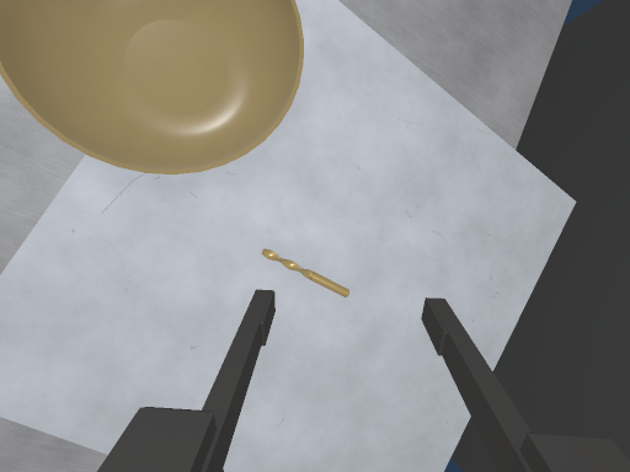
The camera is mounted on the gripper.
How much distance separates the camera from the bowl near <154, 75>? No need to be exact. approximately 0.21 m
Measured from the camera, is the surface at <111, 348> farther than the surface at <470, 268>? no
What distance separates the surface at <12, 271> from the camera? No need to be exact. approximately 0.19 m
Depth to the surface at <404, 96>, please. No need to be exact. approximately 0.26 m
